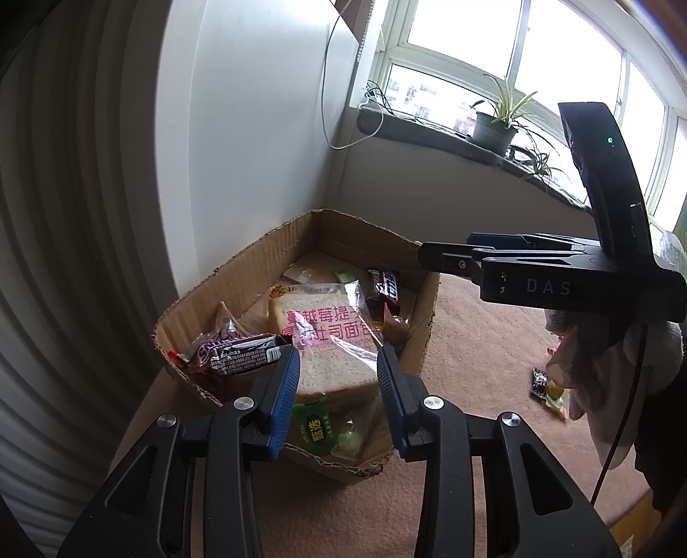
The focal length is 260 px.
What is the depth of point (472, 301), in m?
0.346
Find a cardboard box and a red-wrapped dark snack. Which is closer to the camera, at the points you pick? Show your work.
Cardboard box: pixel (241, 281), depth ≈ 23.4 cm
Red-wrapped dark snack: pixel (382, 281), depth ≈ 29.1 cm
Depths: 23.4 < 29.1
Closer to the camera: cardboard box
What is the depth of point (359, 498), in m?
0.140
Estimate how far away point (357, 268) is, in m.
0.344
